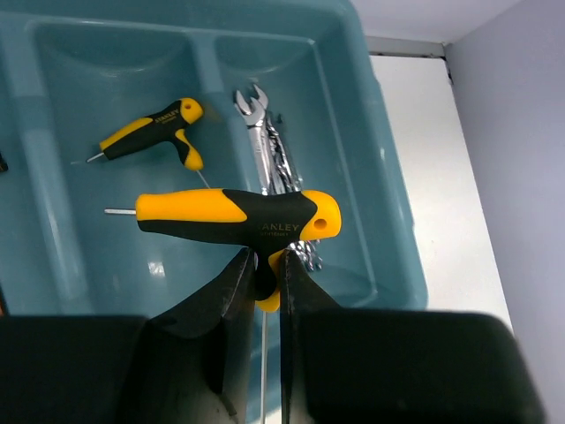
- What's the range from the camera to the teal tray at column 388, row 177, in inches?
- Somewhere near 11.7in.
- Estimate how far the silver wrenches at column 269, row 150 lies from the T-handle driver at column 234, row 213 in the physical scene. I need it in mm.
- My estimate is 212mm.
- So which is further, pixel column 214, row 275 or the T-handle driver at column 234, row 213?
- Pixel column 214, row 275 is more distant.
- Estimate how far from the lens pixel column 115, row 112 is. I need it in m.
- Roughly 0.257m.
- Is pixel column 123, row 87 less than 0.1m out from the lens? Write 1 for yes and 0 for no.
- 0
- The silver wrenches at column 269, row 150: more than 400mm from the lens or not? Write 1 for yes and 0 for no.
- 0
